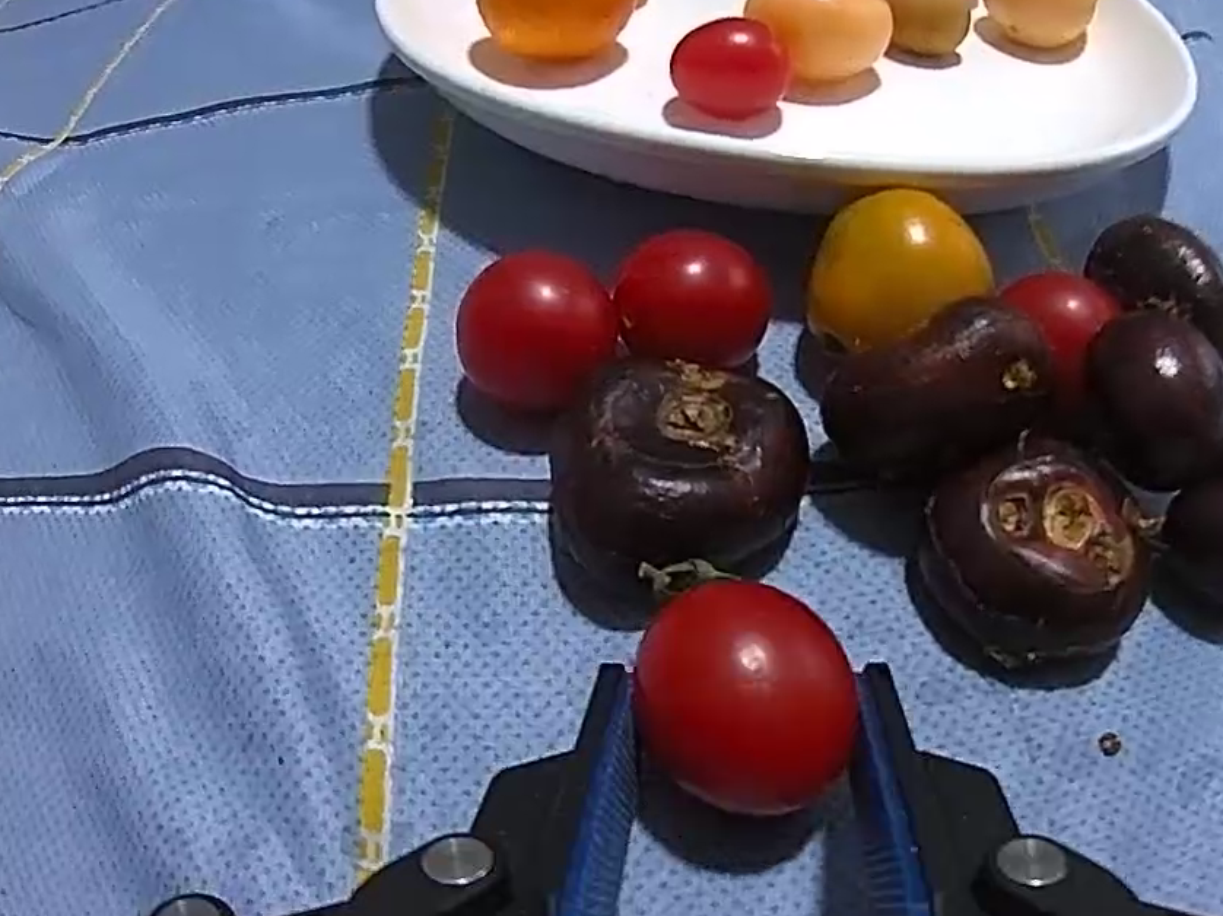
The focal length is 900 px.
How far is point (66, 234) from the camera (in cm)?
20.1
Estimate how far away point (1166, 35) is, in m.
0.249
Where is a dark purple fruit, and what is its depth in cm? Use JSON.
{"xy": [1146, 258], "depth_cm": 16.7}
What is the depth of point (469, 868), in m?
0.078
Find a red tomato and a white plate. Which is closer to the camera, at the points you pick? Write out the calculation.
Red tomato: pixel (740, 680), depth ≈ 10.8 cm
White plate: pixel (991, 127), depth ≈ 24.4 cm
Depths: 10.8 < 24.4
Closer: red tomato
